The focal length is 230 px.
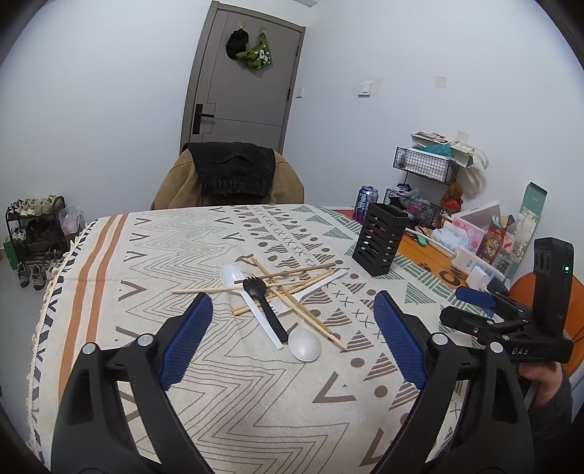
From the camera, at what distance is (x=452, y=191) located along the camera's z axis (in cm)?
70.2

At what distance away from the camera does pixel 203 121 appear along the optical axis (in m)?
1.458

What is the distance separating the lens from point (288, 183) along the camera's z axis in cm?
78.2

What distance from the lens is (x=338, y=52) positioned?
118.1cm

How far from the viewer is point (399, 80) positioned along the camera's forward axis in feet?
2.890

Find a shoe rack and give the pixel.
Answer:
(35, 233)

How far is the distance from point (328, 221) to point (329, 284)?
30.1 cm

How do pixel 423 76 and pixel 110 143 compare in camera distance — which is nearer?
pixel 423 76

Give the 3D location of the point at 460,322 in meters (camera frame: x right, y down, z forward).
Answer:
(0.148, 0.078, 0.144)

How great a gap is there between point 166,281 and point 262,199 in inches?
19.56

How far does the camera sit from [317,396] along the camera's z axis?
17.7cm

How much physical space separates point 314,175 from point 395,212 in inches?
49.61

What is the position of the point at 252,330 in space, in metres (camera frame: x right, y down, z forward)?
(-0.046, 0.115, 0.244)

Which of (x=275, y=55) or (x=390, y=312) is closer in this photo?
(x=390, y=312)

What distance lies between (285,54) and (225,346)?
2.098 m

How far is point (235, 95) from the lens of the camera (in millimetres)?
1485

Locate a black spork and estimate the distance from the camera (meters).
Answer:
(263,300), 0.287 meters

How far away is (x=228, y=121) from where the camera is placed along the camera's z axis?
1559mm

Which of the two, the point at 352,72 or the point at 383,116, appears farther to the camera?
the point at 352,72

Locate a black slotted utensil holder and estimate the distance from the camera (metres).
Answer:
[381, 239], 0.386 metres

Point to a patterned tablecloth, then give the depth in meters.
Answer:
(145,255), 0.319 meters
